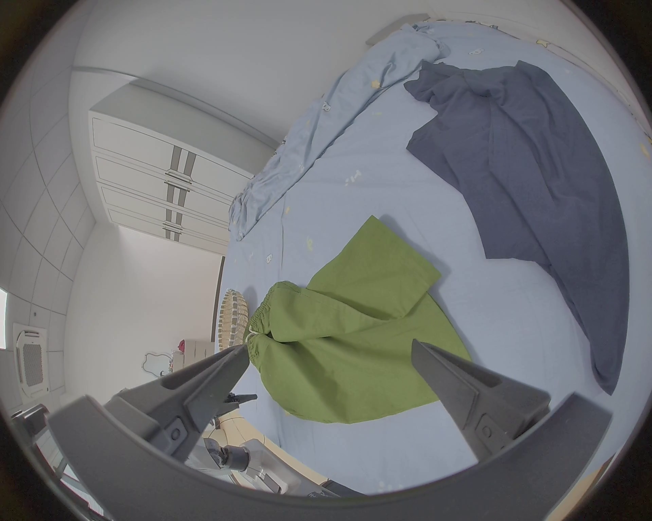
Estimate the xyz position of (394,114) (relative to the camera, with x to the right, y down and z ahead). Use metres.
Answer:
(0.175, -0.372, 0.349)

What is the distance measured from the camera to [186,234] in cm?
177.7

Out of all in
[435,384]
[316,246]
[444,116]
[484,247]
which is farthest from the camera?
[316,246]

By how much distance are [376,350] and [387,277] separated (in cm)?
11.5

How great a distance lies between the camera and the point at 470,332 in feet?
0.551

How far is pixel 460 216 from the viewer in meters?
0.210

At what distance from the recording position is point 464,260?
196 mm

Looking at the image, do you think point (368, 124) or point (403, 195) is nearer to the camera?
point (403, 195)

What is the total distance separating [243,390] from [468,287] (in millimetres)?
780

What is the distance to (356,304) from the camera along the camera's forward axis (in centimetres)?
28.7

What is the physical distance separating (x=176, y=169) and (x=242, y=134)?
0.645m

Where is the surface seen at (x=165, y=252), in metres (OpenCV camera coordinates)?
(-2.481, -0.131, 2.143)

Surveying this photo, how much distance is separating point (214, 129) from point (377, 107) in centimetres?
137.7

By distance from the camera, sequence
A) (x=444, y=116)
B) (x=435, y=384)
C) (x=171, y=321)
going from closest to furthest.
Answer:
1. (x=435, y=384)
2. (x=444, y=116)
3. (x=171, y=321)

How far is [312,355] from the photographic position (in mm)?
333

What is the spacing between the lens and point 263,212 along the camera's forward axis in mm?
816

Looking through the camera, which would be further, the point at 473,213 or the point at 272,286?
the point at 272,286

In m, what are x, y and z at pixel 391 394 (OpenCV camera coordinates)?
(0.096, 0.195, 0.208)

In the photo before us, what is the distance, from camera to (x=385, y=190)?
322 mm

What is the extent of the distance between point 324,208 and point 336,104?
397 mm

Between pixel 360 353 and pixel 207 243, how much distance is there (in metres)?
2.378

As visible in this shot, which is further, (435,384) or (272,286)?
(272,286)

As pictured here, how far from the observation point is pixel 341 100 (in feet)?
1.516
